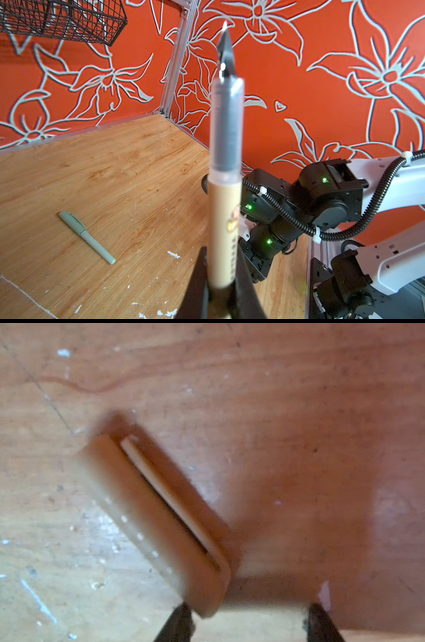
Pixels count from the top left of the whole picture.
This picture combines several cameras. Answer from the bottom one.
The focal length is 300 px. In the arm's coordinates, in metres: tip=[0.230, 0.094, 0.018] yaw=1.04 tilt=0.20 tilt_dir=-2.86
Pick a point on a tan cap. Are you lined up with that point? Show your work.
Tan cap: pixel (155, 516)
Spot straight below the gripper: (247, 606)
Offset right in the picture ≈ -0.024 m
Offset up in the picture ≈ 0.036 m
Picture right, in the arm's axes = (cos(yaw), sin(yaw)) = (cos(1.04), sin(1.04)) = (0.506, 0.862)
Picture up, in the arm's axes = (-sin(yaw), cos(yaw)) = (-0.862, 0.506)
Move = offset right * picture right + offset up * picture up = -0.024 * (0.506, 0.862) + 0.036 * (-0.862, 0.506) = (-0.043, -0.002) m
Goal = tip + move = (0.230, 0.094) + (-0.043, -0.002) = (0.187, 0.092) m
Length of the move = sqrt((-0.043)^2 + (-0.002)^2) = 0.043 m
Lined up (within 0.02 m)? 0.043 >= 0.02, so no
